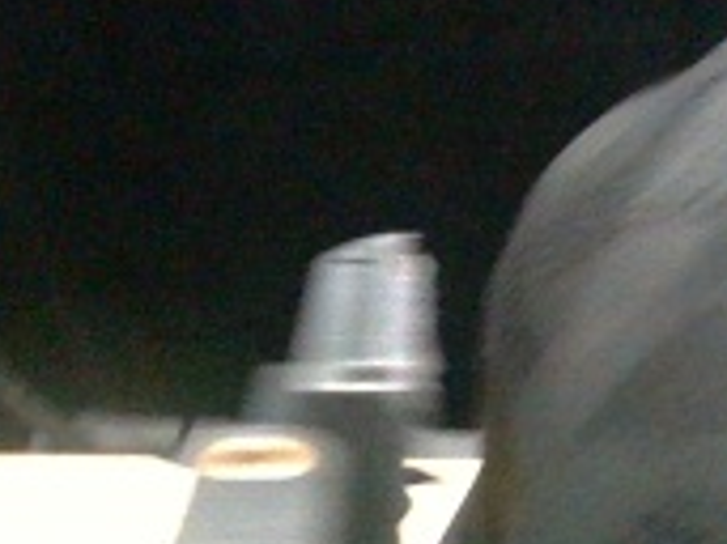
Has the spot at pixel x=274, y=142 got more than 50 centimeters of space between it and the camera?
yes
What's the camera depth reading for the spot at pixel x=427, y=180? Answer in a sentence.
It's about 110.0 centimeters away.
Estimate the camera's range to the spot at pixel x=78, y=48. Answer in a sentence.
I'd say 118.6 centimeters.
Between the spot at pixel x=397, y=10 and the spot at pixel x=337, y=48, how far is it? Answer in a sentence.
I get 8.5 centimeters.
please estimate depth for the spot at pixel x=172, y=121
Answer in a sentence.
Its depth is about 118.4 centimeters.
